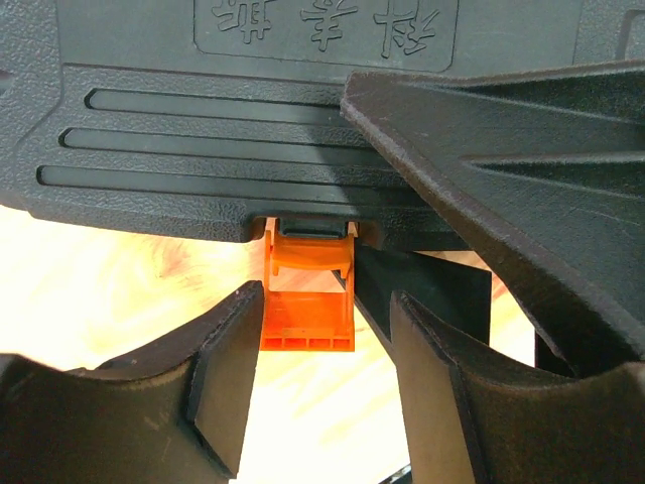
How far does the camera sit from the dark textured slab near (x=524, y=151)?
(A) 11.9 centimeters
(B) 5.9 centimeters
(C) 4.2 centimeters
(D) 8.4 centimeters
(D) 8.4 centimeters
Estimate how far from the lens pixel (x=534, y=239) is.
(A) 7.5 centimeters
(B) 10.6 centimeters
(A) 7.5 centimeters
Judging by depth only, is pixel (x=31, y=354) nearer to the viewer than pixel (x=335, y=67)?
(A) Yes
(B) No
(B) No
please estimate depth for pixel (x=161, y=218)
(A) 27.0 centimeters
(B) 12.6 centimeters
(B) 12.6 centimeters
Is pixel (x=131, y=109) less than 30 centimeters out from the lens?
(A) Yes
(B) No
(A) Yes
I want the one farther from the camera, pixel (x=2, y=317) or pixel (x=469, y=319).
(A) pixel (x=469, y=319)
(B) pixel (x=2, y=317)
(B) pixel (x=2, y=317)
